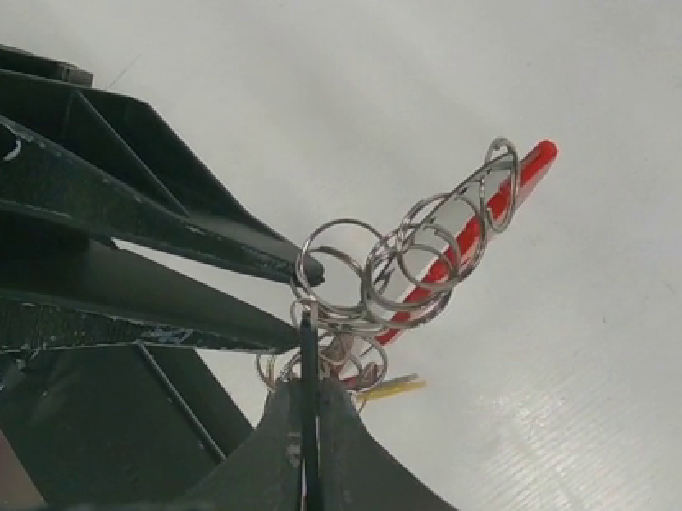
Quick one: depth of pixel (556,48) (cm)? 44.3 cm
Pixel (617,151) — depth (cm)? 42.3 cm
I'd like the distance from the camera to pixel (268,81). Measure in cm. 48.3 cm
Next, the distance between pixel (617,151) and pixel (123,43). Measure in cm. 37.6 cm
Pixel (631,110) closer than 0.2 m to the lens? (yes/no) no
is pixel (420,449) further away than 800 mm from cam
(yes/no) no
